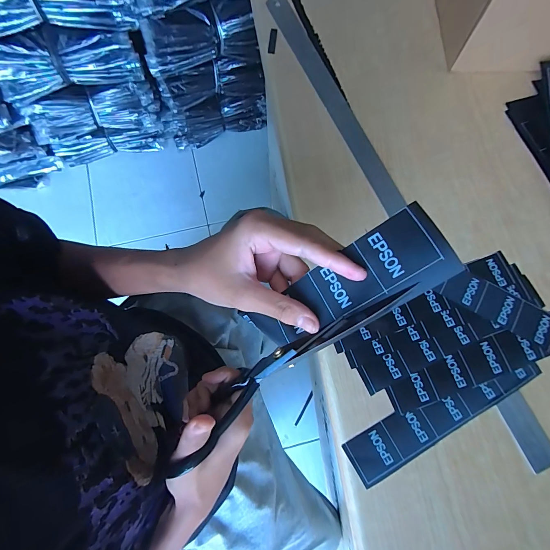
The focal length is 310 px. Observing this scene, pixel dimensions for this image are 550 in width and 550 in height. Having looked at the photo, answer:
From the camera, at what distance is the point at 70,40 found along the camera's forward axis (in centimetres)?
89.0

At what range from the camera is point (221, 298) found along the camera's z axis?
0.233 meters

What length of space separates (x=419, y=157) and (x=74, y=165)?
1.266 metres

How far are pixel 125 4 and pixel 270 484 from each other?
1112 millimetres

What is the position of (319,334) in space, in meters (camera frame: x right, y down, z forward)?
(0.033, 0.045, 0.229)

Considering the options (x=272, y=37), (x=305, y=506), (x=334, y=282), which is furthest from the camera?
(x=305, y=506)

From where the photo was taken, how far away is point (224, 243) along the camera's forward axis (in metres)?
0.227

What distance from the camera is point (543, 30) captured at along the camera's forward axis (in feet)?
1.168

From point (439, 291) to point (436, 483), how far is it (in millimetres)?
184

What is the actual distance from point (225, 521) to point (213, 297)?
39.3 centimetres

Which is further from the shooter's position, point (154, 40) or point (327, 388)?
point (154, 40)

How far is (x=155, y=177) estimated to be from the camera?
4.313ft

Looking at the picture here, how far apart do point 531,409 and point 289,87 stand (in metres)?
0.444

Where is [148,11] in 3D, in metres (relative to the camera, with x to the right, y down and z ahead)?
(-0.308, -0.642, 0.826)

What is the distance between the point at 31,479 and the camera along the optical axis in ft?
0.544

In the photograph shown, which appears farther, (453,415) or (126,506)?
(453,415)

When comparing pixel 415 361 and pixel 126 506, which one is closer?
pixel 126 506

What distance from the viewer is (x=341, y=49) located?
421 mm

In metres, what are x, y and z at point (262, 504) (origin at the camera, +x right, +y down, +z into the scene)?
(-0.019, 0.349, 0.452)

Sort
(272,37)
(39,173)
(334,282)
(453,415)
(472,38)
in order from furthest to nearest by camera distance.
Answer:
(39,173), (272,37), (472,38), (453,415), (334,282)

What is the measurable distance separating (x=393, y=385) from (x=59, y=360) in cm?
28.4

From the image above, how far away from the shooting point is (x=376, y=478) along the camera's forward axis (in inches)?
10.79

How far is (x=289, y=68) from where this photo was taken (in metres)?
0.409
